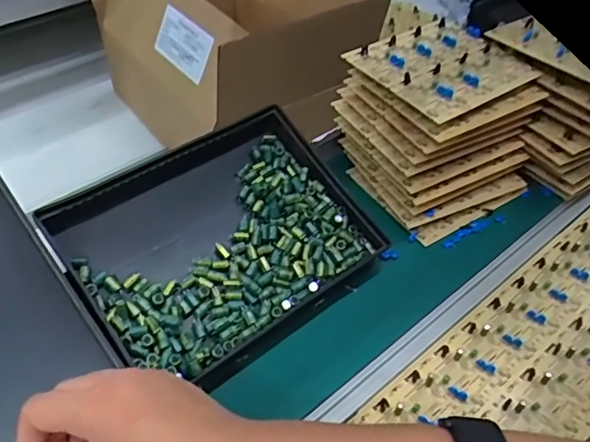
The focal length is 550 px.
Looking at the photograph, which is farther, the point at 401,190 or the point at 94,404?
the point at 401,190

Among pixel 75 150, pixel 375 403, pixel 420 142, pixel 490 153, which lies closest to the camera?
pixel 375 403

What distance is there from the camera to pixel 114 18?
0.753 meters

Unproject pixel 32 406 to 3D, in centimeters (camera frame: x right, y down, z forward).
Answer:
(-13.4, 9.4, 28.2)

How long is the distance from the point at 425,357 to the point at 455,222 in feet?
0.472

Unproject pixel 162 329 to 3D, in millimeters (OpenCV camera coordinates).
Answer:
(-96, 79, 403)

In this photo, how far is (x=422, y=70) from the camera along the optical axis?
49.5 centimetres

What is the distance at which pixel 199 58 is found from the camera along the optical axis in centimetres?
63.0

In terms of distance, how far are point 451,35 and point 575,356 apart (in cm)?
31.1

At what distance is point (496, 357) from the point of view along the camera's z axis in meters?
0.435

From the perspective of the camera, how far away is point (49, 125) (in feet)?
2.613

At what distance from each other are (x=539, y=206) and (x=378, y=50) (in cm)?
23.5

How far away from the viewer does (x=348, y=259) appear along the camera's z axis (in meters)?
0.453

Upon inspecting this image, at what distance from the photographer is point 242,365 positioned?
419mm

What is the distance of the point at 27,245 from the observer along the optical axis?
42.8cm

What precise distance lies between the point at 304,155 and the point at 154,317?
19.7 cm

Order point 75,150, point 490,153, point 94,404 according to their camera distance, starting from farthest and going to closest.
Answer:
point 75,150 > point 490,153 > point 94,404

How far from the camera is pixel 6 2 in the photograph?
75.8 cm

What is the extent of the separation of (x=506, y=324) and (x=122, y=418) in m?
0.321

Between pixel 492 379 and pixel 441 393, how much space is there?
0.143 feet

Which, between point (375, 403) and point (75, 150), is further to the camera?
point (75, 150)

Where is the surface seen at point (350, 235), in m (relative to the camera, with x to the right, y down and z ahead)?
(0.047, 0.012, 0.468)

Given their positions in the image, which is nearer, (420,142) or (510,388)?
(510,388)
